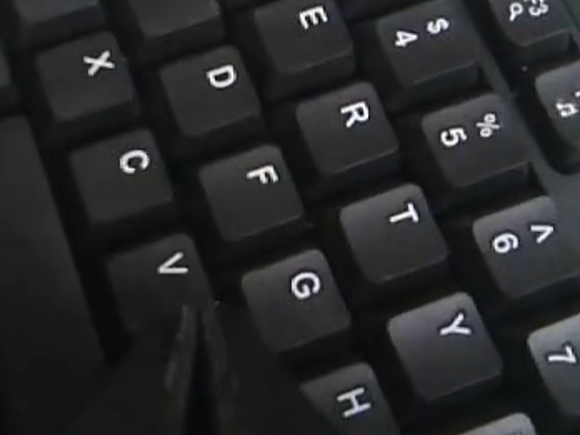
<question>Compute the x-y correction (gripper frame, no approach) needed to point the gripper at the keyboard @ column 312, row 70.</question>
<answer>2 cm to the right, 4 cm up.</answer>
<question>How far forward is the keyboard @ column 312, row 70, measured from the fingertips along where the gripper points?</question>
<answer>About 4 cm.</answer>
